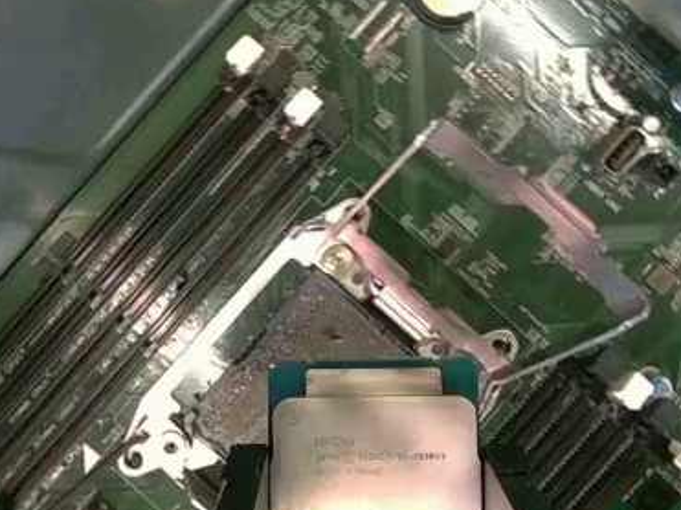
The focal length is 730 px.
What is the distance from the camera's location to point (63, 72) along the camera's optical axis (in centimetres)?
14.7

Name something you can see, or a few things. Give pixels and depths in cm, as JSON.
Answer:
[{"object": "small square silver-topped chip", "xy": [375, 505], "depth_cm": 15.4}]

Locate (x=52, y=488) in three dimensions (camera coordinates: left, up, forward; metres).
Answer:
(0.082, -0.066, 0.212)

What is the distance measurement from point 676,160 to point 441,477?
11.6 cm

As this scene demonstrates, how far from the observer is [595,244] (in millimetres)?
207

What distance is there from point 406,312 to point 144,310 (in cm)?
7.4

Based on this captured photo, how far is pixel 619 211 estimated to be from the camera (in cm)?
20.7

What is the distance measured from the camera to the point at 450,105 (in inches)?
8.03

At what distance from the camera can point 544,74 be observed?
203 millimetres

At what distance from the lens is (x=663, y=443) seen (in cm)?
20.3

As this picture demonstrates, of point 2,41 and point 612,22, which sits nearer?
point 2,41

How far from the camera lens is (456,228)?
8.14 inches

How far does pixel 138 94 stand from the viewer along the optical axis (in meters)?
0.194

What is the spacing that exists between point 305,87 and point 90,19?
0.074 metres

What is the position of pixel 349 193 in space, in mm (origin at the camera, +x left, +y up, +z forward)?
(-3, 18, 206)

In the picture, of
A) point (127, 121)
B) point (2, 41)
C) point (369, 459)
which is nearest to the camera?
point (2, 41)

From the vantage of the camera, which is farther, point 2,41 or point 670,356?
point 670,356

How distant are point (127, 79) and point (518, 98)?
0.107m
